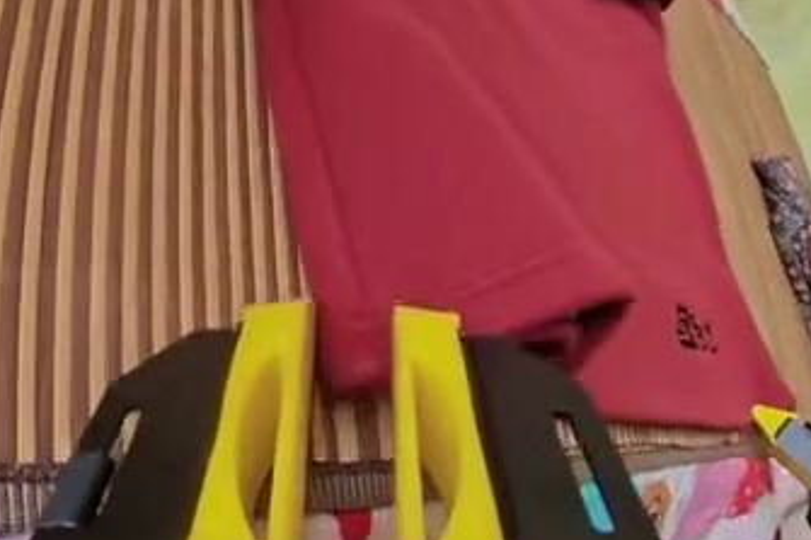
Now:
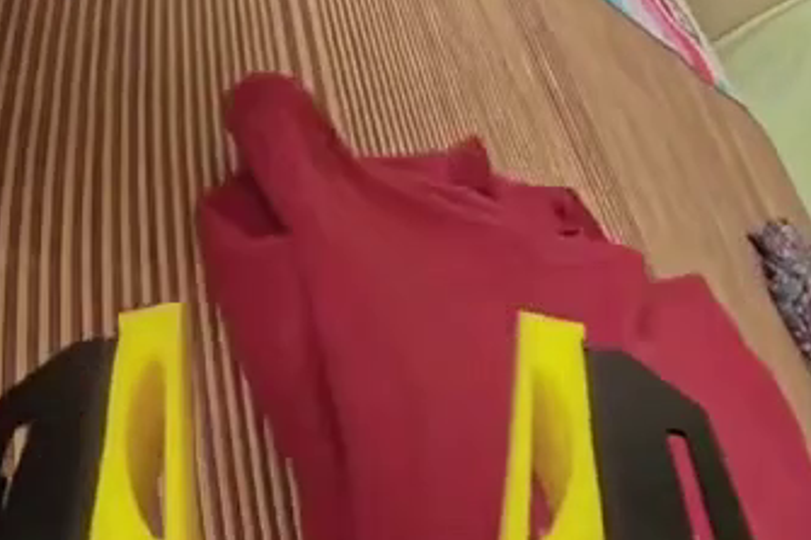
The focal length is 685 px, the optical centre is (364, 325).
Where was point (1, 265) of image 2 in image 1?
out of view
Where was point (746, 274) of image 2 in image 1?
[748, 202]
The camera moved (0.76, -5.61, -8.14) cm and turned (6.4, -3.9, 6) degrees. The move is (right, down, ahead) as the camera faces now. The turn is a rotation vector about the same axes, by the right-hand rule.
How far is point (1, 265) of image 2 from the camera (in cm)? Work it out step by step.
Match in image 1: out of view, so can't triangulate
Depth ≈ 23.1 cm
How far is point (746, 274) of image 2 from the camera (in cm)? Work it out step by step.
Match in image 1: (748, 202)
Lens distortion: too large to triangulate
Depth ≈ 81.4 cm
